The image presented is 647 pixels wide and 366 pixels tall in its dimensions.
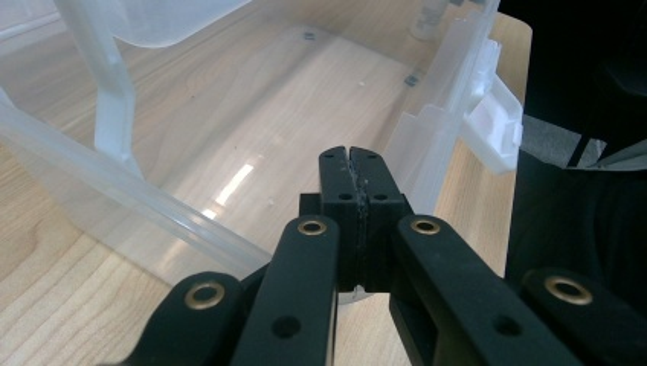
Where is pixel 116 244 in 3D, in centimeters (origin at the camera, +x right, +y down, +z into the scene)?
(-11.0, 3.3, 17.4)

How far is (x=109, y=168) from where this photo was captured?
3.89 inches

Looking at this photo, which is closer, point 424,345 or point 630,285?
point 424,345

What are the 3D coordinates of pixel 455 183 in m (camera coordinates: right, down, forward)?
(0.104, 0.000, 0.260)

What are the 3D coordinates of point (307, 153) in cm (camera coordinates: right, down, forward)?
(-1.2, -2.3, 25.1)

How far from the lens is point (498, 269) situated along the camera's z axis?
218 mm

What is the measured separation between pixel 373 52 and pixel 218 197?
0.802 ft

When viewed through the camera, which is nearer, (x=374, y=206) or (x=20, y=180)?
(x=374, y=206)

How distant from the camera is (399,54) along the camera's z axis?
0.370 metres

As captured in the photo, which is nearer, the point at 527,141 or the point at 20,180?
the point at 20,180

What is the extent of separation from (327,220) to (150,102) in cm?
23.1

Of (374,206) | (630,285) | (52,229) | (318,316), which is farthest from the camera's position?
(630,285)

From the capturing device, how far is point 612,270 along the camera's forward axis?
0.770 feet

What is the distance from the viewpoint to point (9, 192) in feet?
0.629

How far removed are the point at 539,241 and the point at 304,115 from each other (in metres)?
0.232

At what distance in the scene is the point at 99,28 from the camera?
0.321 feet

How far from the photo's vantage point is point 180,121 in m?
0.249

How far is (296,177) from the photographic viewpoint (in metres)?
0.234

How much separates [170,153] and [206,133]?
3.0cm

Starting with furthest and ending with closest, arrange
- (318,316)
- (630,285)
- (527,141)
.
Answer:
(527,141)
(630,285)
(318,316)

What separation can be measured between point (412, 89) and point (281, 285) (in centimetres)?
31.0

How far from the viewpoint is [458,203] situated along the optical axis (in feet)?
0.813

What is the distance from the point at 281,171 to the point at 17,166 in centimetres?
16.2
